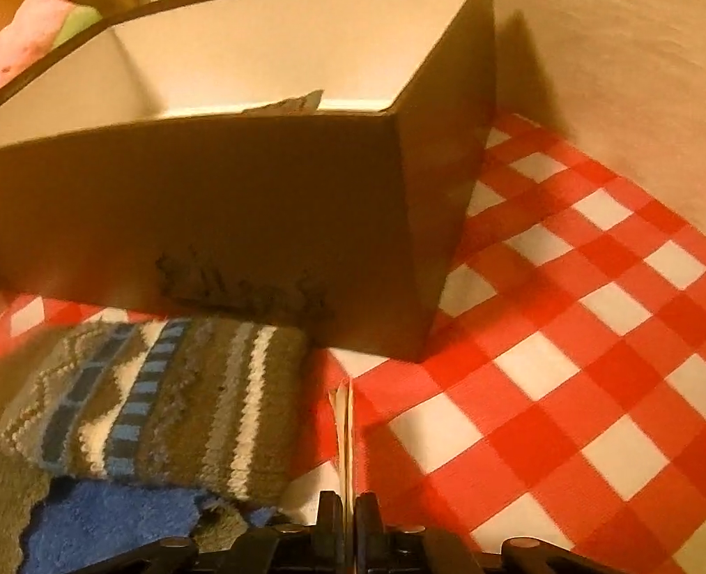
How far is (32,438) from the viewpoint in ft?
0.55

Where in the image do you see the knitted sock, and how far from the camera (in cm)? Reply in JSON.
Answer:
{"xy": [152, 406], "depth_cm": 18.5}

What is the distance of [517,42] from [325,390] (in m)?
0.29

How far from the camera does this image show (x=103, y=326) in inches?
9.20

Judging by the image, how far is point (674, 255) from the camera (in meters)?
0.24

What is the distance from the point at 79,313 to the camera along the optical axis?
0.28 meters

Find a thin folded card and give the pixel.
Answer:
(344, 428)

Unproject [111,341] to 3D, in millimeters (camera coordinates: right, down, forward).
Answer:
(-111, 22, 221)

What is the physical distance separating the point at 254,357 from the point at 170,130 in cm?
9.9

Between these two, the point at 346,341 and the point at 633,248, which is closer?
the point at 346,341

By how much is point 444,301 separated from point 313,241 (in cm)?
8.3

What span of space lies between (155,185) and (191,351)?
2.84 inches

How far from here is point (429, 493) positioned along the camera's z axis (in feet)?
0.58

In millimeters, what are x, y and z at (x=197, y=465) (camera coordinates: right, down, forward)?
(-55, 61, 169)

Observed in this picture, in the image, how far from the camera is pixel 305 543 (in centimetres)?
9.0

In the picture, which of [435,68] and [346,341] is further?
[346,341]

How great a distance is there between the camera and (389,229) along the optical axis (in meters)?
0.17

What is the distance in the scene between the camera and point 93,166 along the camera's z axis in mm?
190

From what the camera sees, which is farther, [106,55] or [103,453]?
[106,55]
